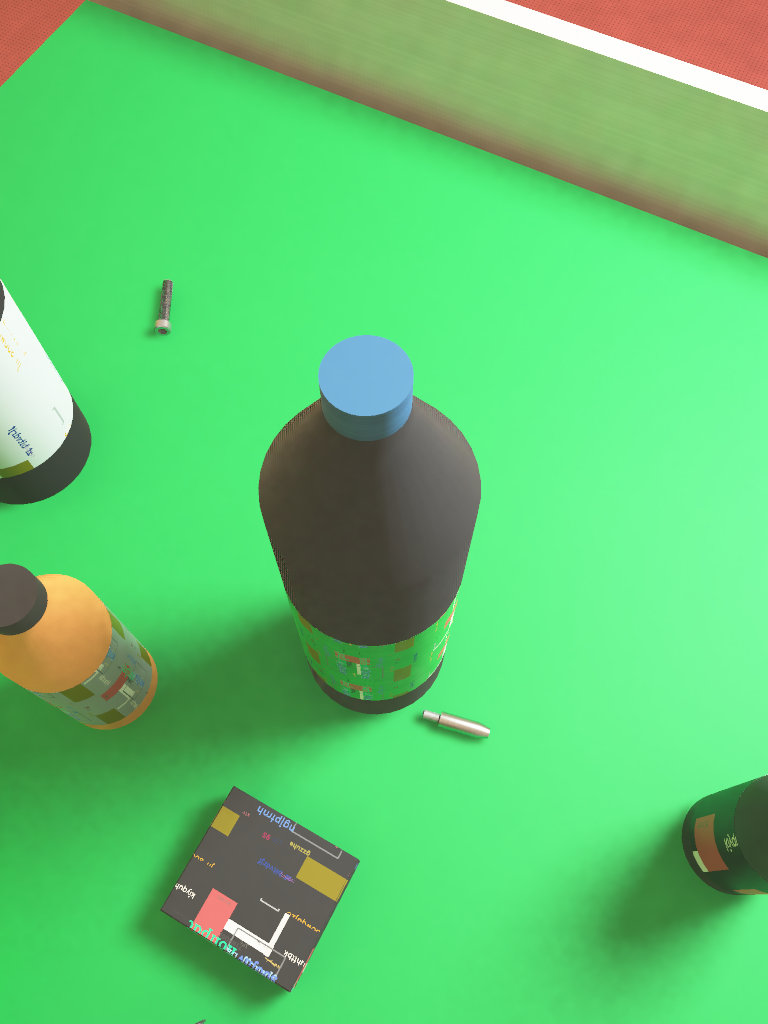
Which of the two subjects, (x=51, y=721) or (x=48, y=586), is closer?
(x=48, y=586)

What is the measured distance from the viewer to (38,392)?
1.734ft

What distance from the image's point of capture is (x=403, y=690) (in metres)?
0.495

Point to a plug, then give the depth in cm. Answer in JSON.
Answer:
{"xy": [458, 724], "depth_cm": 52.9}

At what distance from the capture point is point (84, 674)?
1.452 feet

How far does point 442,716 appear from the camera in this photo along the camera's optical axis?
0.531 meters

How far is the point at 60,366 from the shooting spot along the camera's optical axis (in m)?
0.645

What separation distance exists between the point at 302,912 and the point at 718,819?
22.5 centimetres

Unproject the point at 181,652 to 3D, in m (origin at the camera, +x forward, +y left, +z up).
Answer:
(0.557, 0.128, -0.089)

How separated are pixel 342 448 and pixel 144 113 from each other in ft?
1.936

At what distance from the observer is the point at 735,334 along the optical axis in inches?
25.85

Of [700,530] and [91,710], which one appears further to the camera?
[700,530]

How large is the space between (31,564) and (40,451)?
0.078 meters

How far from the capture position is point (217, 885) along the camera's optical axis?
0.477m

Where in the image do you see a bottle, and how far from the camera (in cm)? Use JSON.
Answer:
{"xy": [72, 649], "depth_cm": 42.6}

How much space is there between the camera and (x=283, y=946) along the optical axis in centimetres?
46.5

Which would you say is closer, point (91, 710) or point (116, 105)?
point (91, 710)

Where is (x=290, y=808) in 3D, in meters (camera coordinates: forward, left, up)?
(0.519, 0.055, -0.175)

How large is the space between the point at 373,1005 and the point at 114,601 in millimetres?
285
